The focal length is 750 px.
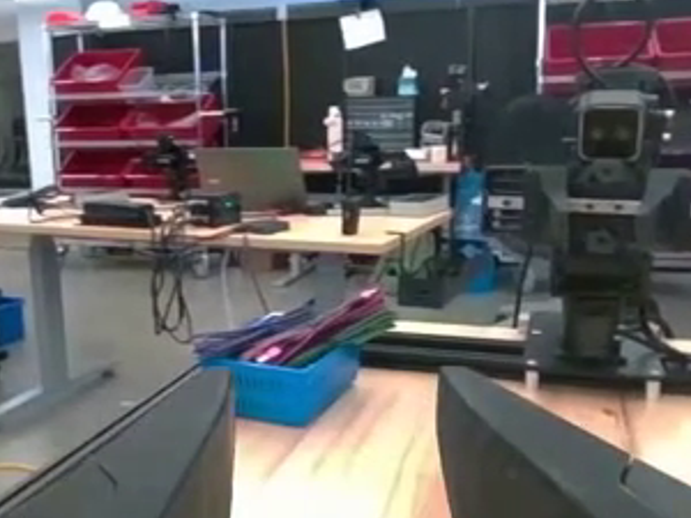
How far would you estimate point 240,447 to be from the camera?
60.4 cm

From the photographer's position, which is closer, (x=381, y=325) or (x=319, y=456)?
(x=319, y=456)

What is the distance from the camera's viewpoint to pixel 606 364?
0.74m

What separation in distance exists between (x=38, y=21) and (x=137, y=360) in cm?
326.7

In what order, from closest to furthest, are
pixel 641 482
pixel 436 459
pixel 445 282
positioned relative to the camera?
pixel 641 482
pixel 436 459
pixel 445 282

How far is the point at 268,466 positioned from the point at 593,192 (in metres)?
0.32

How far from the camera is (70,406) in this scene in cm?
285.0

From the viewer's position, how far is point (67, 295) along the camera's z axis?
14.110 ft

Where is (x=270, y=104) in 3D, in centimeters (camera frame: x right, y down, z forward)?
(-52.6, -105.1, 510.1)

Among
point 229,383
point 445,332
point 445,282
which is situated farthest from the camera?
point 445,282

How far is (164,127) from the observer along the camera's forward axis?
5.03m

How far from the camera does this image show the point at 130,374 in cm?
319.3

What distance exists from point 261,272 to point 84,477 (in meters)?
3.35

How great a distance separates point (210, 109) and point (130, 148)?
643mm

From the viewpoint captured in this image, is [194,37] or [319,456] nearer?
[319,456]

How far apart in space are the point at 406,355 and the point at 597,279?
0.665 ft

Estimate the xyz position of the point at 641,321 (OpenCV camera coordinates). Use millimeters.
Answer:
(287, 62, 759)

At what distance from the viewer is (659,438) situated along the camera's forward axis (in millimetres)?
627

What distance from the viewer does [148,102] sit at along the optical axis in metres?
5.03

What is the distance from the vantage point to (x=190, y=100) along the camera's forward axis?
4.96 m

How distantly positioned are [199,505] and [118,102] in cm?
539.1

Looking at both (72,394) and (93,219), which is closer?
(93,219)

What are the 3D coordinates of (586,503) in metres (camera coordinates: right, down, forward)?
(0.021, 0.022, 0.069)
